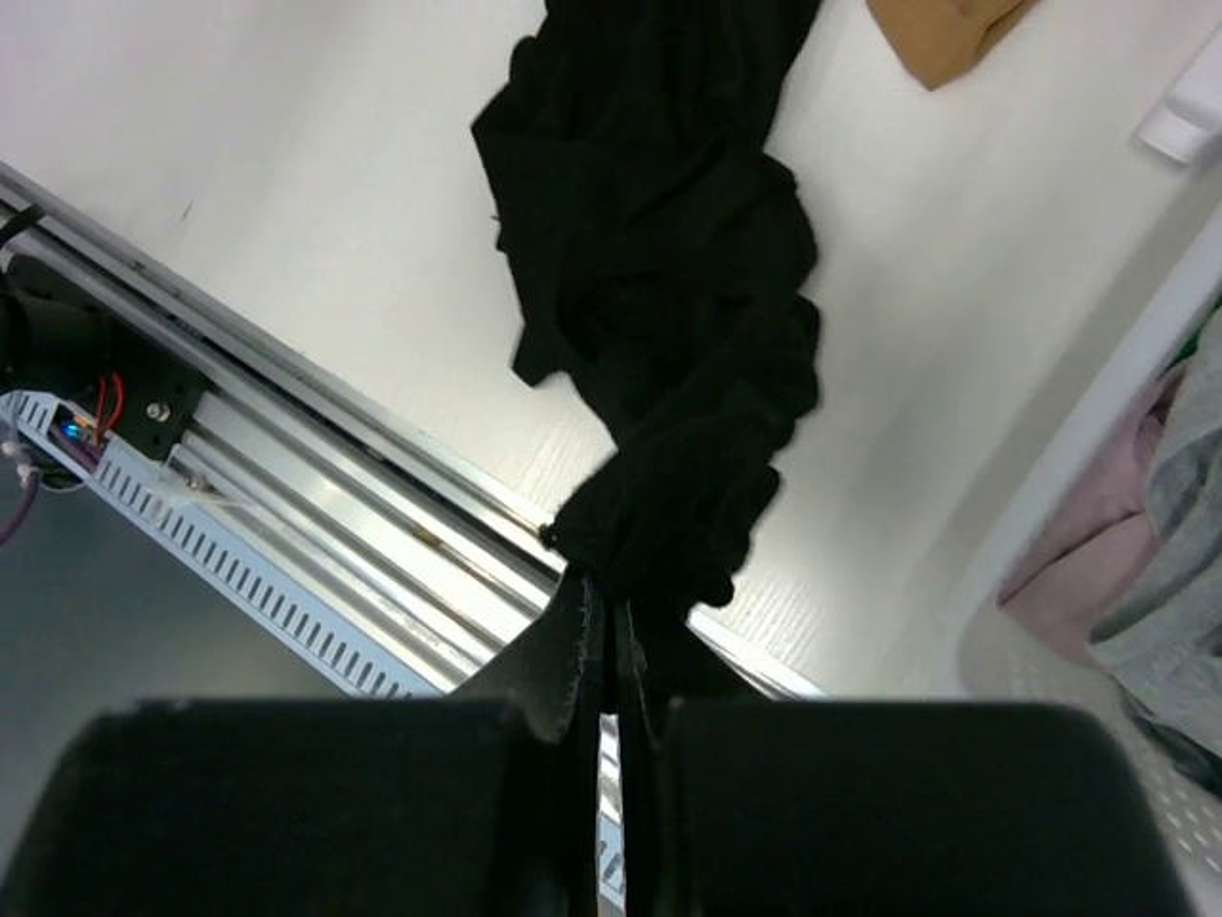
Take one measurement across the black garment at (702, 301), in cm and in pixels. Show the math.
True size ≈ 15.6 cm
Edge pixels: (522, 301), (808, 301)
Apparent size = 808 - 522 = 286 px
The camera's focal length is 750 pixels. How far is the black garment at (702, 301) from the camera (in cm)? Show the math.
Depth = focal length * true size / apparent size = 750 * 15.6 / 286 = 40.9 cm
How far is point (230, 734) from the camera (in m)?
0.033
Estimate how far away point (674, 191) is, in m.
0.398
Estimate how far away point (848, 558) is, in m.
0.388
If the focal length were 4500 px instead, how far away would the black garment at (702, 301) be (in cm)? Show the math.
Depth = focal length * true size / apparent size = 4500 * 15.6 / 286 = 245.5 cm
